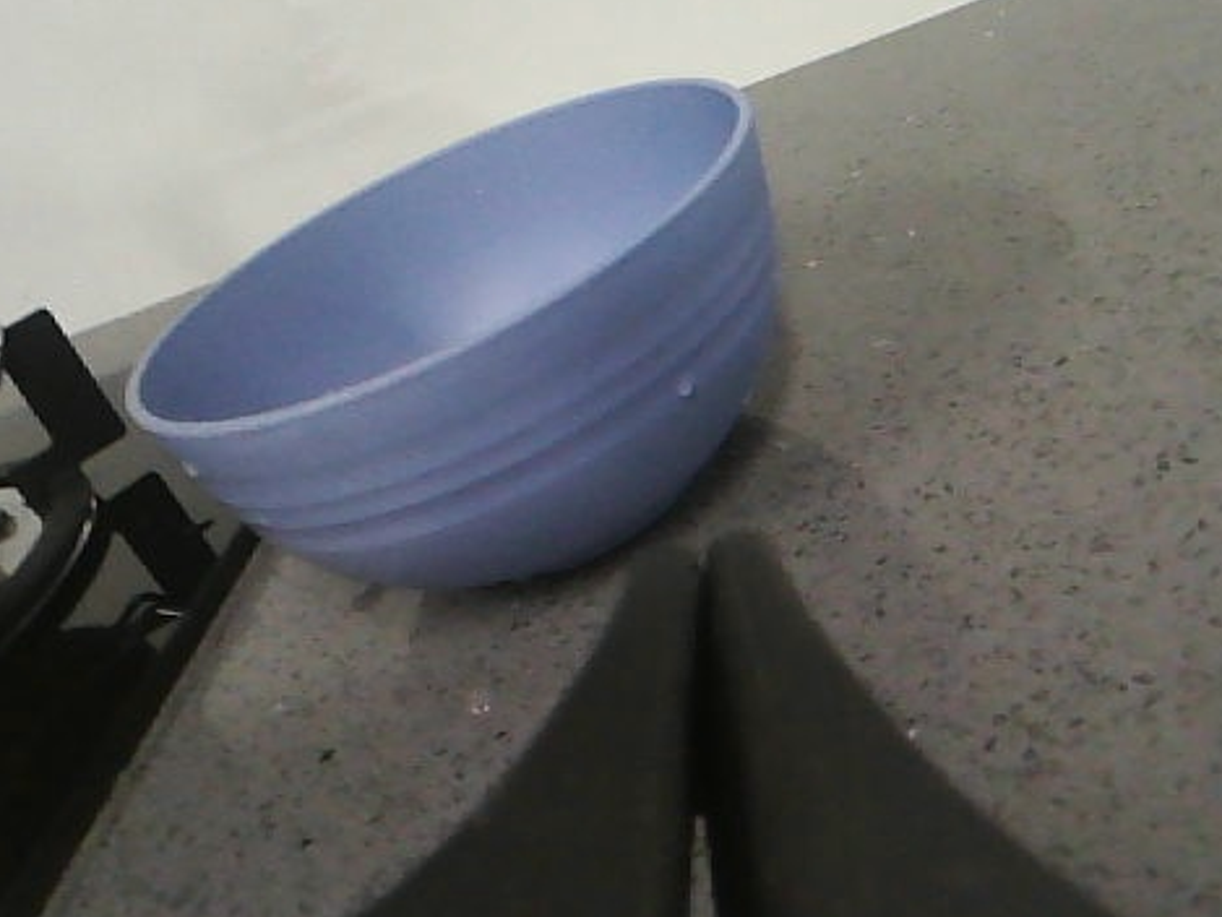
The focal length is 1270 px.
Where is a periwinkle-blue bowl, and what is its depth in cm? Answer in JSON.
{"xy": [465, 381], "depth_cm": 21.9}
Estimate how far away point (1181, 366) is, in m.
0.26
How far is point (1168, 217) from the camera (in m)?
0.32
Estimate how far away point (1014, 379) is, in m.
0.28
